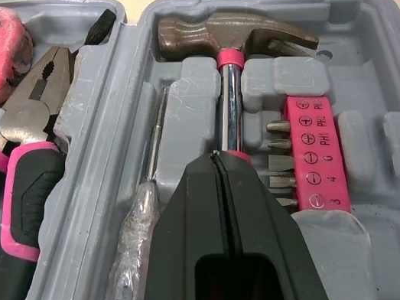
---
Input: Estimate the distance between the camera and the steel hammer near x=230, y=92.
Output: 126 mm
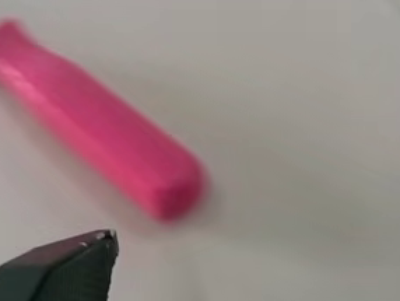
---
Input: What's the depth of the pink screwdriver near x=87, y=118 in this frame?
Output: 167 mm
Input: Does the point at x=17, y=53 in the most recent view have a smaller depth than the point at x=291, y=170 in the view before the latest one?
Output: no
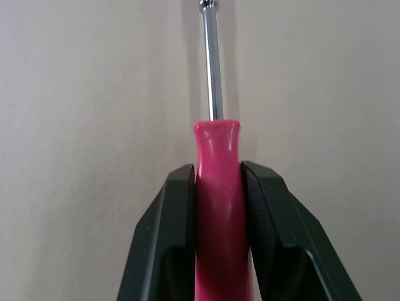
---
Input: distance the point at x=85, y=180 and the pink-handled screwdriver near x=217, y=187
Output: 76 mm
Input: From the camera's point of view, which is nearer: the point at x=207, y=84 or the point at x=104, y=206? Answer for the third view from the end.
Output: the point at x=104, y=206
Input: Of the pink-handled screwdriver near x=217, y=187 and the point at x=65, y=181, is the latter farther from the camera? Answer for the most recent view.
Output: yes
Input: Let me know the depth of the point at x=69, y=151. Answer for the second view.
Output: 178 mm
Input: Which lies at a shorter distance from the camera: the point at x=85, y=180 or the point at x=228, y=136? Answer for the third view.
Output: the point at x=228, y=136
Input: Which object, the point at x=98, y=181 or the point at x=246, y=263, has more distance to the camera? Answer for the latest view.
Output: the point at x=98, y=181
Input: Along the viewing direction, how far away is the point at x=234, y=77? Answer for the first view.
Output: 129 mm
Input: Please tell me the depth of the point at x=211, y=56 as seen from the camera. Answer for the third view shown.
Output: 108 mm
